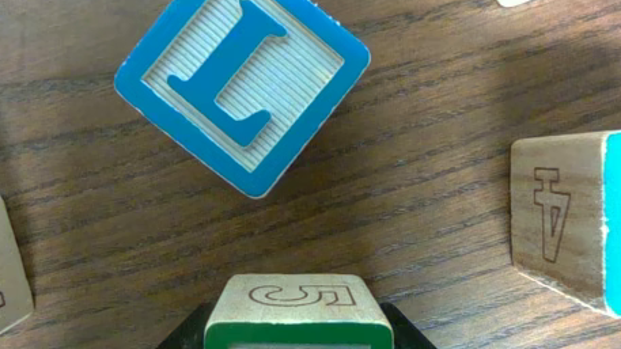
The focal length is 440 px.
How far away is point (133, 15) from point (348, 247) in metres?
0.071

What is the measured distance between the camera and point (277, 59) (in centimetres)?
6.8

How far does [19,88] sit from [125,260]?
0.149 ft

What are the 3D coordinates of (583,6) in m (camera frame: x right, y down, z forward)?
(0.062, -0.038, 0.102)

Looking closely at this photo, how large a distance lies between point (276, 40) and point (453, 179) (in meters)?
0.054

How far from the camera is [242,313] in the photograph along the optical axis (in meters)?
0.074

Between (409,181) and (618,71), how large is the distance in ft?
0.177

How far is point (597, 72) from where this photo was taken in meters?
0.102

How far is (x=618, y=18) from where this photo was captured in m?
0.102

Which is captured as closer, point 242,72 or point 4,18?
point 242,72

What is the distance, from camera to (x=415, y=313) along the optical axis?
0.332ft

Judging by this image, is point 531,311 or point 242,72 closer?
point 242,72

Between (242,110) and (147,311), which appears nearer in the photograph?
(242,110)

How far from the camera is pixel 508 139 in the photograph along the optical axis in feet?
0.332

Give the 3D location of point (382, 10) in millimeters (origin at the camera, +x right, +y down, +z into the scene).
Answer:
(16, -37, 99)

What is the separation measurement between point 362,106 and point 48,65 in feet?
0.233

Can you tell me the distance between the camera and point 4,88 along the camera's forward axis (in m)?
0.096

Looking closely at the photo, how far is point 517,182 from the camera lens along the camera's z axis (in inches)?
3.87

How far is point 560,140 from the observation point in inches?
3.26

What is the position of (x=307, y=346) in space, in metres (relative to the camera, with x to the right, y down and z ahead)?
(-0.001, 0.027, 0.070)
